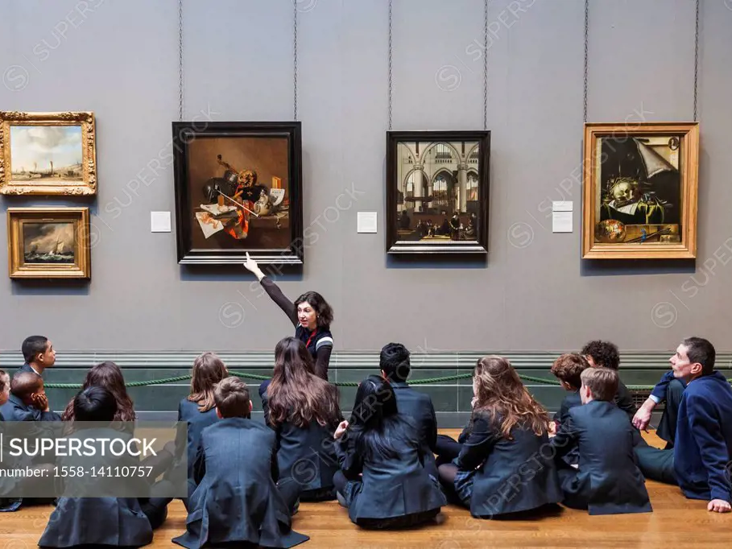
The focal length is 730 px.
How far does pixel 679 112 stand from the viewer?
8714 millimetres

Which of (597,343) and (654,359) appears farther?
(654,359)

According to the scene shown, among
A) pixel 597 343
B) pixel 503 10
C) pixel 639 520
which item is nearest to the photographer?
pixel 639 520

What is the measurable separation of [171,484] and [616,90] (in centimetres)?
664

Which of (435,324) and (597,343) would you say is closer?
(597,343)

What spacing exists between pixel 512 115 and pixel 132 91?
15.0 feet

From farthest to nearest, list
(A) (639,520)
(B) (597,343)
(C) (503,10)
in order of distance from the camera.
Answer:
(C) (503,10), (B) (597,343), (A) (639,520)

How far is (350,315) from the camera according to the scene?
891 centimetres

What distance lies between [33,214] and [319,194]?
3.44m

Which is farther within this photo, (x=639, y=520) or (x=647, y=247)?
(x=647, y=247)

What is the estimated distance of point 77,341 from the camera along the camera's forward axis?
8.93 m

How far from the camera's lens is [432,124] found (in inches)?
343

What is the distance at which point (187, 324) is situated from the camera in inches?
351

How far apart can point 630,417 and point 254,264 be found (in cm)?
415

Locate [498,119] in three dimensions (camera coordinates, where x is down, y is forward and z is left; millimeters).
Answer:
(-1858, 8731, -1583)

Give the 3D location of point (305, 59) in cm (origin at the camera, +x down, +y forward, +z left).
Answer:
(-258, 870, 72)

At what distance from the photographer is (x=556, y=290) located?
888 centimetres

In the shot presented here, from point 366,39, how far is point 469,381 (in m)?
4.30

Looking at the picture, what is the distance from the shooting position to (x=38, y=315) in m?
8.92

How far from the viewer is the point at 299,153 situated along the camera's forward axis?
28.3 ft

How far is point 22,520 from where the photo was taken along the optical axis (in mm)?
5735

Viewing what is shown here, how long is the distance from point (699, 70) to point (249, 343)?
6.33 meters

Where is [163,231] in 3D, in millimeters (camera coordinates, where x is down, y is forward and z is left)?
(-524, 8853, 2460)
